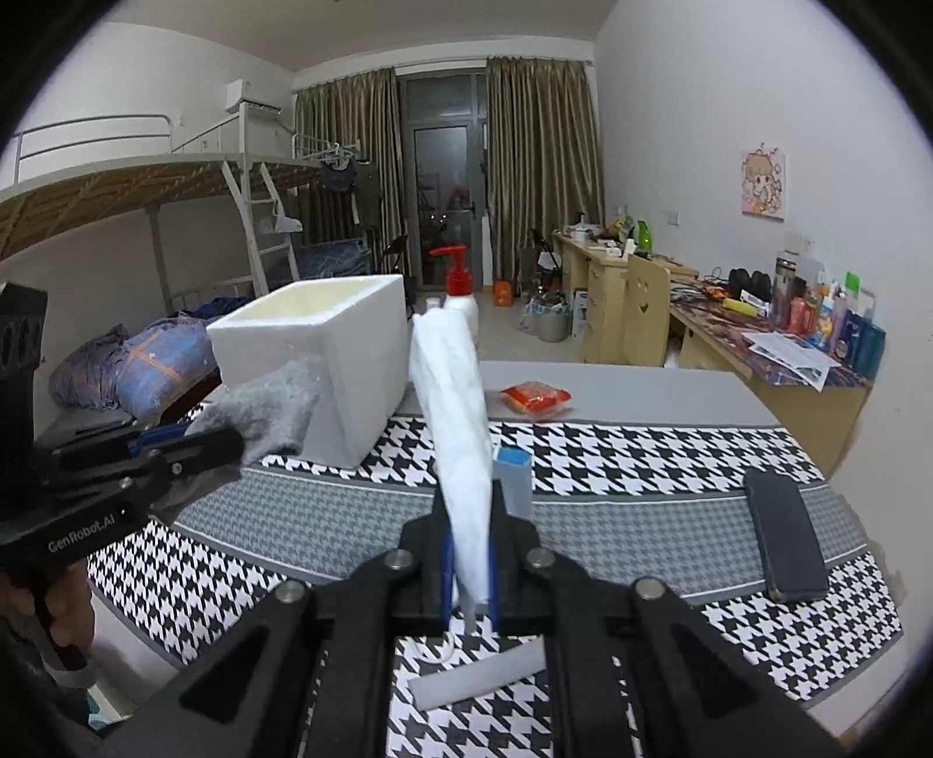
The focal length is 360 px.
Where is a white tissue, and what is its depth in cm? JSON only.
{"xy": [445, 369], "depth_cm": 13.1}
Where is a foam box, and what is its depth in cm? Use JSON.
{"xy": [351, 322], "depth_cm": 31.0}
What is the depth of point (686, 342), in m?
0.865
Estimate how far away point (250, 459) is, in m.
0.147
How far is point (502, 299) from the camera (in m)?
3.349
